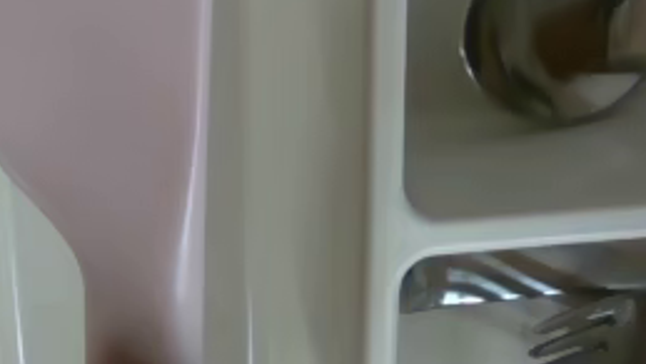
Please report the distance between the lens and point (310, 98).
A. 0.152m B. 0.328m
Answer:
A. 0.152m
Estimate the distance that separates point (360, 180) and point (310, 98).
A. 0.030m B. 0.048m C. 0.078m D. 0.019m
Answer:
D. 0.019m
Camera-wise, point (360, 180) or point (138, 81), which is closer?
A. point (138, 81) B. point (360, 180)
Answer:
A. point (138, 81)
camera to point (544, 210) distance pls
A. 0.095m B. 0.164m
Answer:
B. 0.164m
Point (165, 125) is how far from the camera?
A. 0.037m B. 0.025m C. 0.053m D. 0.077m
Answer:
D. 0.077m
